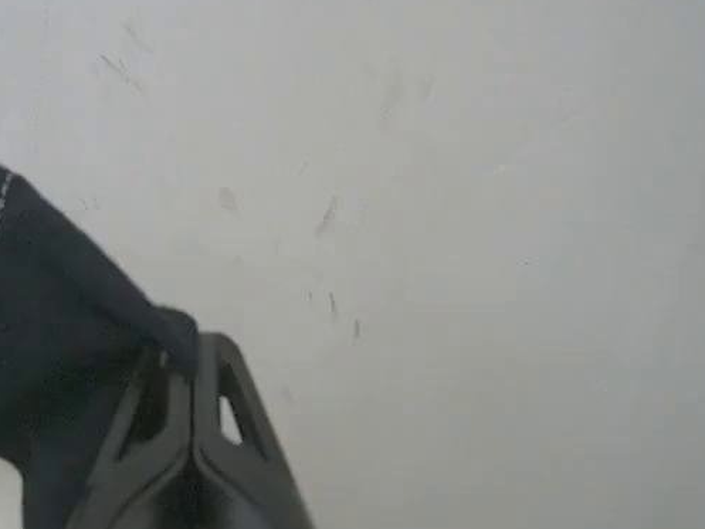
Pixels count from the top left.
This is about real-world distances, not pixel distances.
distance from the point at (308, 271) to the point at (273, 382): 8 cm
distance the point at (352, 366) to the point at (48, 19): 29 cm
the point at (614, 221) or the point at (273, 382) in front: the point at (614, 221)
depth of the point at (308, 271): 43 cm
the point at (630, 322) depth from viewpoint: 41 cm
line length the point at (630, 322) to the point at (614, 221): 6 cm
